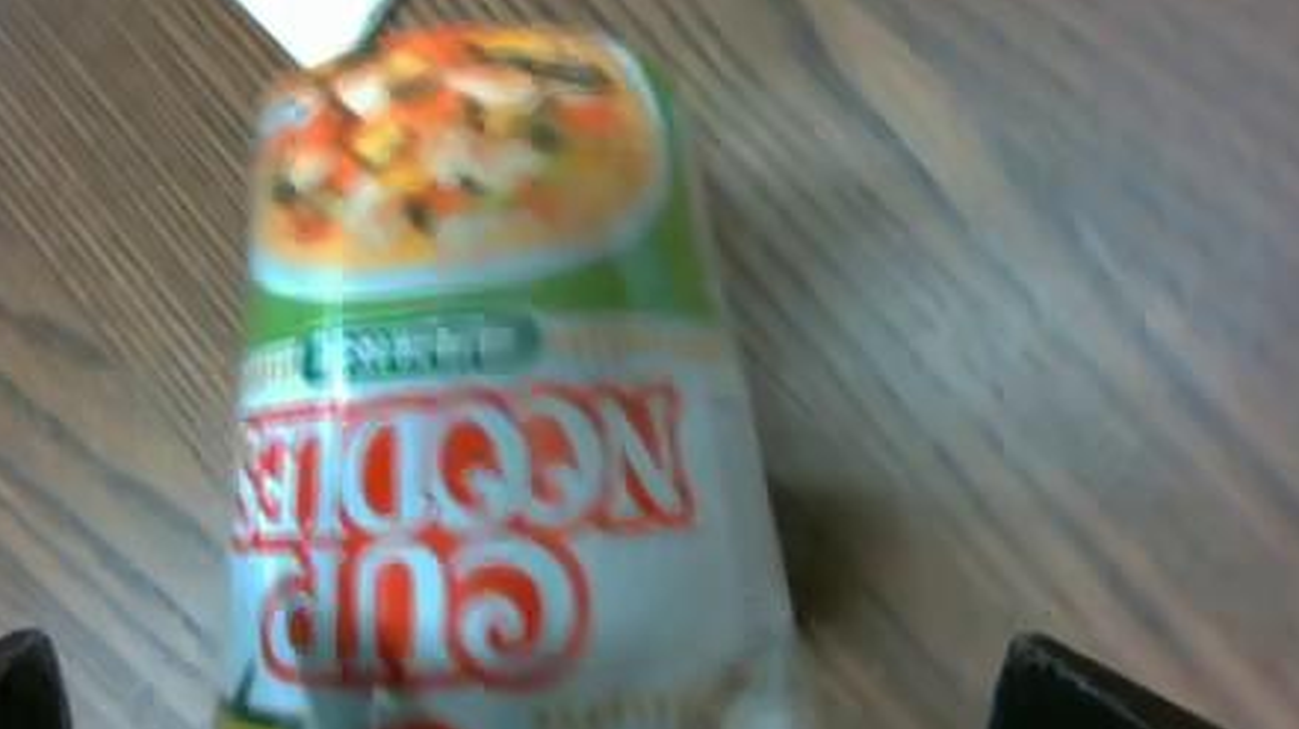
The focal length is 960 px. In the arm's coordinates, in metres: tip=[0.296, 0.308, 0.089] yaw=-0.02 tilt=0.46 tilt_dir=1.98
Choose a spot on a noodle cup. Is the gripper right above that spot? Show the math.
Noodle cup: pixel (473, 429)
Spot straight below the gripper: (543, 646)
Offset right in the picture: about -0.008 m
Offset up in the picture: about 0.024 m
Picture right, in the arm's axes = (cos(yaw), sin(yaw)) = (cos(-0.02), sin(-0.02)) = (1.000, -0.020)
Picture up, in the arm's axes = (-sin(yaw), cos(yaw)) = (0.020, 1.000)
Move = offset right * picture right + offset up * picture up = -0.008 * (1.000, -0.020) + 0.024 * (0.020, 1.000) = (-0.008, 0.024) m
Goal = tip + move = (0.296, 0.308) + (-0.008, 0.024) = (0.288, 0.332) m
Length of the move = sqrt((-0.008)^2 + 0.024^2) = 0.025 m
Lined up (within 0.02 m)? 0.025 >= 0.02, so no
